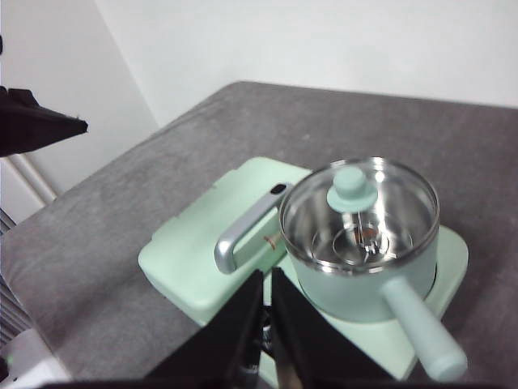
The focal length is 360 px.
* **true width of the lid:** 15.3 cm.
